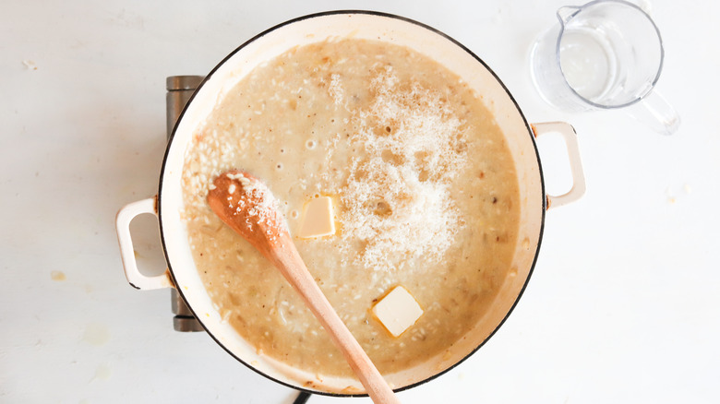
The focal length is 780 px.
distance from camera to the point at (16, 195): 675 mm.
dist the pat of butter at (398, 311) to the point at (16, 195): 344 mm.
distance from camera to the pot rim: 608 mm.
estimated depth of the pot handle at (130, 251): 595 mm.
